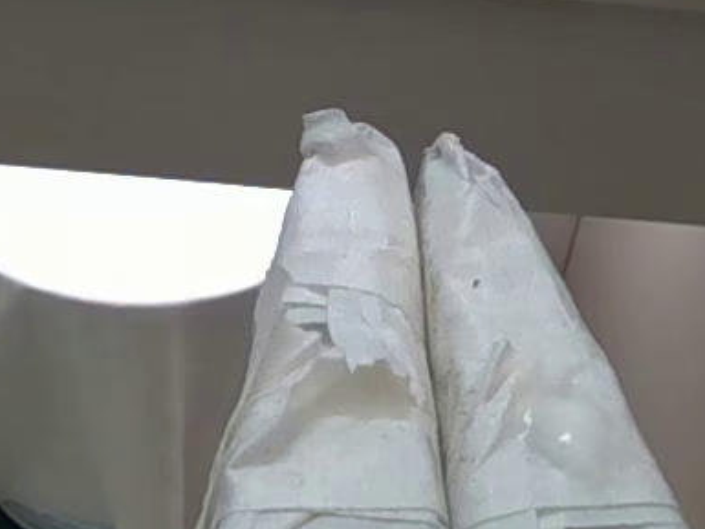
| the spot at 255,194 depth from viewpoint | 26 in |
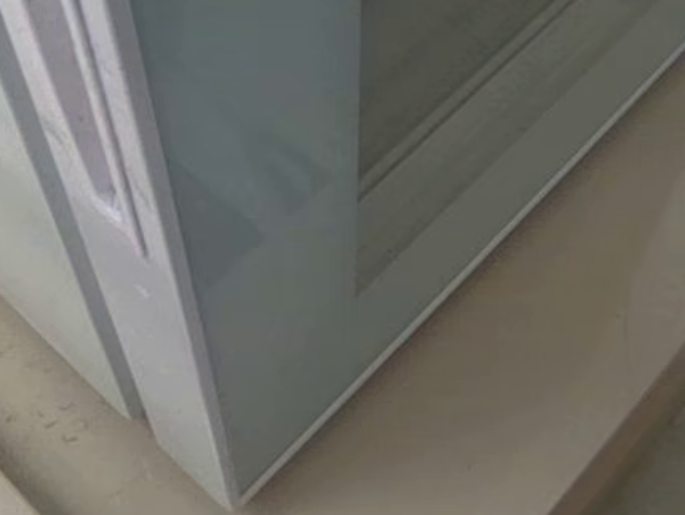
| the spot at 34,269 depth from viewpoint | 13 in |
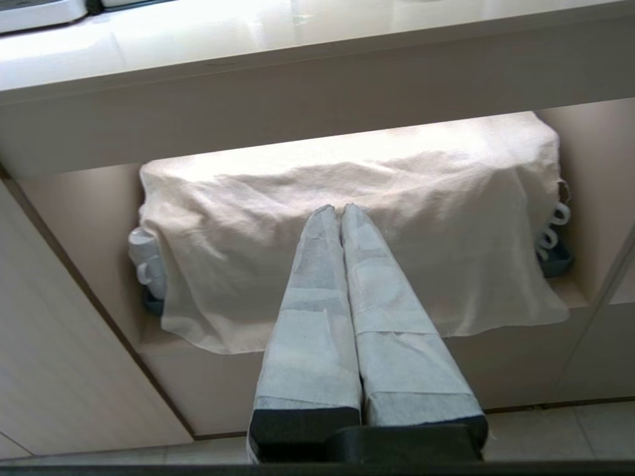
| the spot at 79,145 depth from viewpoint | 19 in |
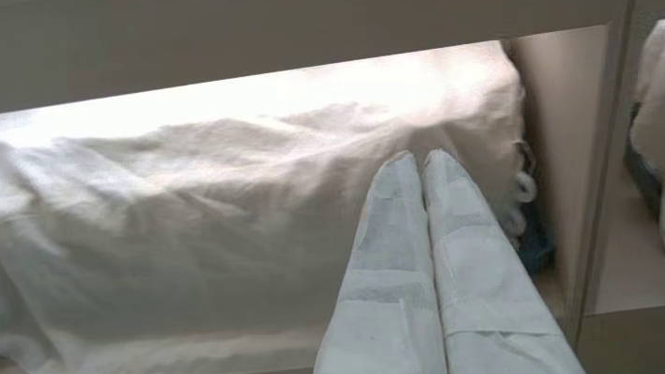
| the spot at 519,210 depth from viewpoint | 30 in |
